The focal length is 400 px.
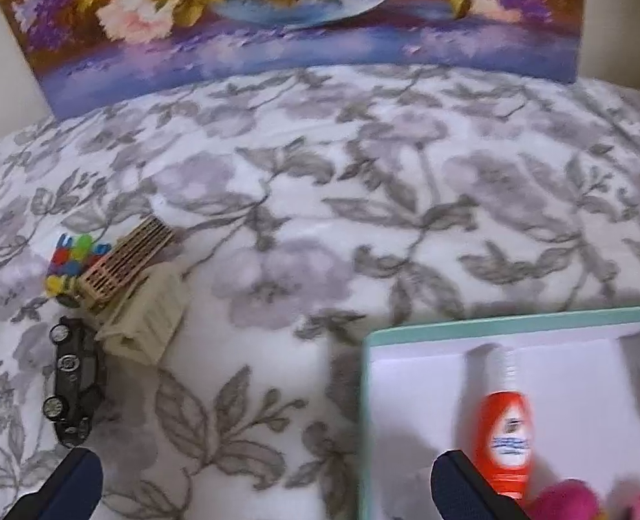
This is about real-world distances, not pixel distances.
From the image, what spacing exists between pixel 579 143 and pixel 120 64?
438 mm

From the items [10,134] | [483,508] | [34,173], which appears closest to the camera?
[483,508]

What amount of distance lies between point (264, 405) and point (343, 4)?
13.35 inches

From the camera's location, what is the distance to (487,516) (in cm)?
7.0

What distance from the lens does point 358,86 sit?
33.0cm

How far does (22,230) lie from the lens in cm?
28.0

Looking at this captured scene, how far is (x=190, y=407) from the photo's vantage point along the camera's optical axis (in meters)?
0.181

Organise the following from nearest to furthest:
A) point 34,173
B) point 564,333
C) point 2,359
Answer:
point 564,333 → point 2,359 → point 34,173

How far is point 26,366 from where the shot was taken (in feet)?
0.662

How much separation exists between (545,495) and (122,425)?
207mm

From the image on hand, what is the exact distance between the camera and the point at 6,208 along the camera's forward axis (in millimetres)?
305

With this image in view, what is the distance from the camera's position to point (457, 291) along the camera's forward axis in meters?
0.207

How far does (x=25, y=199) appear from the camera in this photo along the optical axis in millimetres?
306

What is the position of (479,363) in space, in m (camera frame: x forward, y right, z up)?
(0.180, 0.080, -0.047)

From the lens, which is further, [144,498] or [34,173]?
[34,173]

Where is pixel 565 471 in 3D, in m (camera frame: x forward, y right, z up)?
(0.144, 0.123, -0.092)

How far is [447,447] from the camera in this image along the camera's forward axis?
0.521ft

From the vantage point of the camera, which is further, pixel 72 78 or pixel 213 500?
pixel 72 78

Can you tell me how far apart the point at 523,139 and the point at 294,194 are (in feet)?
0.616

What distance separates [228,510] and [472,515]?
0.122 metres

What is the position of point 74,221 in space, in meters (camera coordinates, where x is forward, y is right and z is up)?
(0.253, -0.179, 0.036)

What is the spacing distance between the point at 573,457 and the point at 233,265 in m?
0.213
